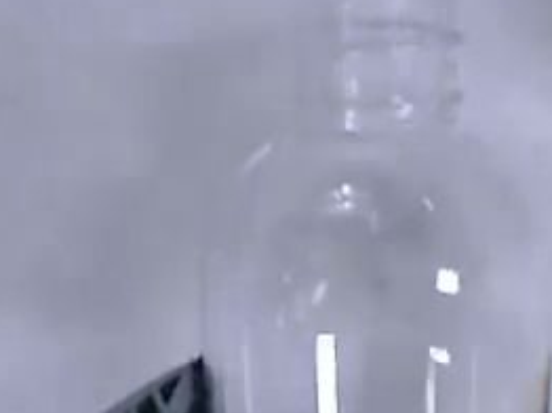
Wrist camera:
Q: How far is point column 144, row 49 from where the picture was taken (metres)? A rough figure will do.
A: Point column 144, row 49 lies at roughly 0.12 metres from the camera.
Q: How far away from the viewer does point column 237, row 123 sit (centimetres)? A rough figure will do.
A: The depth of point column 237, row 123 is 13 centimetres.
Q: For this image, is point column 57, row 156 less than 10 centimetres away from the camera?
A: nope
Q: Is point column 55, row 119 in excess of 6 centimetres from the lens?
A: yep
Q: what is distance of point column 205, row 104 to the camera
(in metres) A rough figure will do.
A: Seen from the camera, point column 205, row 104 lies at a depth of 0.13 metres.
